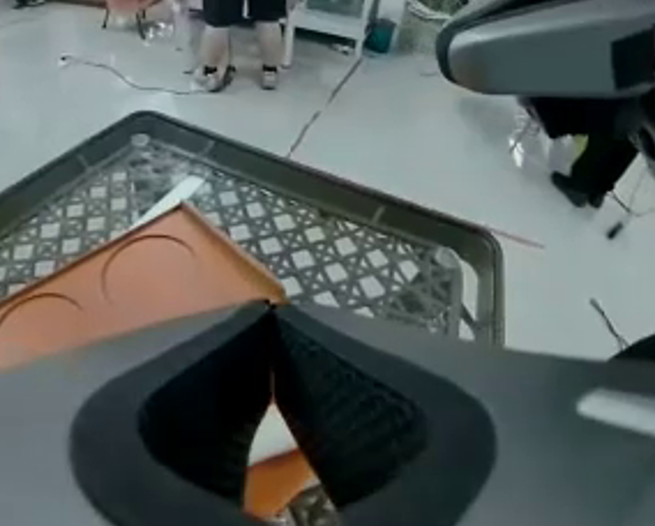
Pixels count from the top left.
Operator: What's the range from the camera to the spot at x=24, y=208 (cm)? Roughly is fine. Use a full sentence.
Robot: The z-distance from the camera to the spot at x=24, y=208 is 35 centimetres.
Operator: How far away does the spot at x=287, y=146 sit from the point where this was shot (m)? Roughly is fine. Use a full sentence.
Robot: Looking through the camera, the spot at x=287, y=146 is about 1.65 metres away.
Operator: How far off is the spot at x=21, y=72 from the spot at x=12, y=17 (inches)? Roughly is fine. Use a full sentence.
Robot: The distance separating the spot at x=12, y=17 and the spot at x=21, y=72 is roughly 76 inches.
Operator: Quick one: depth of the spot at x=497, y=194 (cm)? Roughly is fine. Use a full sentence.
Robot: The camera is separated from the spot at x=497, y=194 by 165 centimetres.
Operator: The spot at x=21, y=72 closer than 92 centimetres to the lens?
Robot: no
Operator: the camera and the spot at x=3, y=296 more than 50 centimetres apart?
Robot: no
